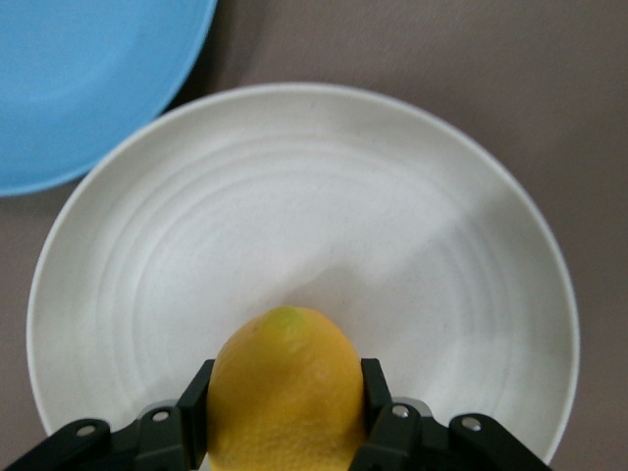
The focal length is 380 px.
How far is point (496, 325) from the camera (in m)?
0.169
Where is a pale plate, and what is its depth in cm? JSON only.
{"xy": [325, 196], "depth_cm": 16.7}
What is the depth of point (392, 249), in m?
0.170
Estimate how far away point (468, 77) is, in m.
0.156
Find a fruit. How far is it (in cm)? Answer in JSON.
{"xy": [285, 389], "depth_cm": 11.9}
